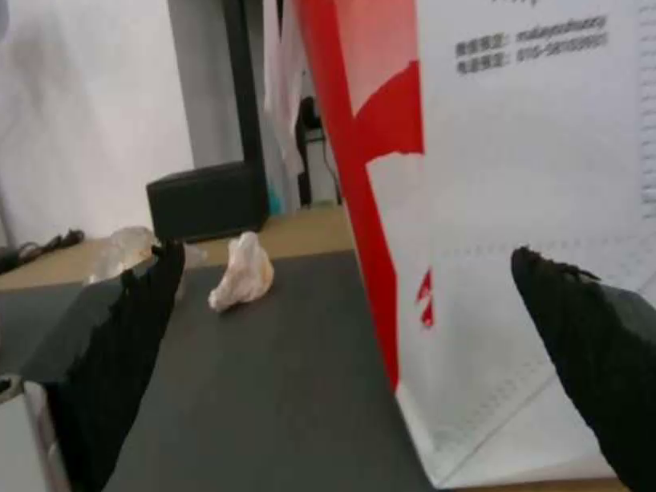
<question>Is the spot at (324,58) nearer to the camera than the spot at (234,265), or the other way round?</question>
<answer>spot at (324,58)</answer>
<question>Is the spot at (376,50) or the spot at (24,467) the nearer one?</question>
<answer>spot at (24,467)</answer>
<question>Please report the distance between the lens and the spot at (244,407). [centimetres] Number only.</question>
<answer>29</answer>
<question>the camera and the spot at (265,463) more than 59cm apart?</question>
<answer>No</answer>
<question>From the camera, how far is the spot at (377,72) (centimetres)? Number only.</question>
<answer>19</answer>
